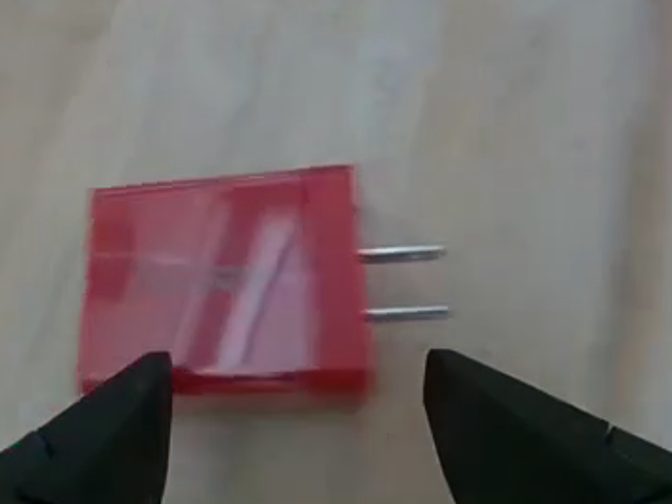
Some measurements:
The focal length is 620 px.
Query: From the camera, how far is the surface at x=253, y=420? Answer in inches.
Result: 5.3 inches
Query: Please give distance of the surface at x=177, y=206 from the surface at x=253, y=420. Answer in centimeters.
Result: 5.0 centimeters
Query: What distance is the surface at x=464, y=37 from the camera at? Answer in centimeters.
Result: 17.0 centimeters
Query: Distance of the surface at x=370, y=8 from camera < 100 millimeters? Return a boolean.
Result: false
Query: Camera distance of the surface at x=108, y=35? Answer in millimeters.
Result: 173 millimeters
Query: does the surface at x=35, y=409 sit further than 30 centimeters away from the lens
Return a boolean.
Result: false
